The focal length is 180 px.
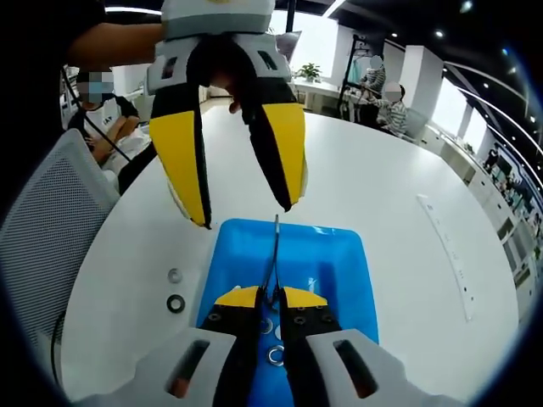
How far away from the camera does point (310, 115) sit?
1.943 feet

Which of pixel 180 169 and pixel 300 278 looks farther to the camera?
pixel 300 278

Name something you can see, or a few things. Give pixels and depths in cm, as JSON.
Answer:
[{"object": "blue container", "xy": [339, 271], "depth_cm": 16.0}]

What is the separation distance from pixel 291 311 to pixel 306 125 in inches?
20.76

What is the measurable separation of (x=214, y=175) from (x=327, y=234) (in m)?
0.204

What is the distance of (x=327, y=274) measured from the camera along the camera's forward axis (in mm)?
170

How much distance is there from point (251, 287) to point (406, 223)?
278 mm

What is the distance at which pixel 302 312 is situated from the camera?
7.6cm

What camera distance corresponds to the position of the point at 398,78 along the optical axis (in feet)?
8.144

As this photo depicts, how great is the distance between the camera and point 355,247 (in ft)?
0.476

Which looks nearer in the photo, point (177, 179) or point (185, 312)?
point (177, 179)

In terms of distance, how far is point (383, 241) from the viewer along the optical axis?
0.700 ft

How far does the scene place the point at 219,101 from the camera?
345.8 cm

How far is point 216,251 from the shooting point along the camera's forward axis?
0.129m

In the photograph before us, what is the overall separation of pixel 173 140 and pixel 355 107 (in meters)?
2.371

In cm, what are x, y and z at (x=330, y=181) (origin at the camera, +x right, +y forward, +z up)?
(10.0, 29.8, 4.5)

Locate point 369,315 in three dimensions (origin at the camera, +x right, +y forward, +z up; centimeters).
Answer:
(7.1, 10.0, -8.0)

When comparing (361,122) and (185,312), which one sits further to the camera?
(361,122)
